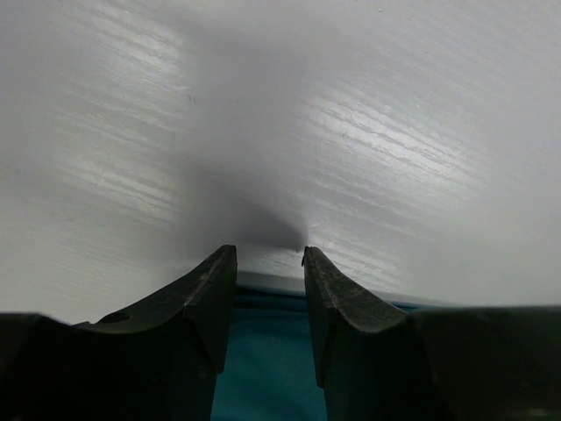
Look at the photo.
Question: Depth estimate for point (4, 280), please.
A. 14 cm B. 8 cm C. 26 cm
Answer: A. 14 cm

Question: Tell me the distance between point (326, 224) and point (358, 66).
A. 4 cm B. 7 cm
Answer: B. 7 cm

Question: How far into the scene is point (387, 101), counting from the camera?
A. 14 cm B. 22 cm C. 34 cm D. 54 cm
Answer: A. 14 cm

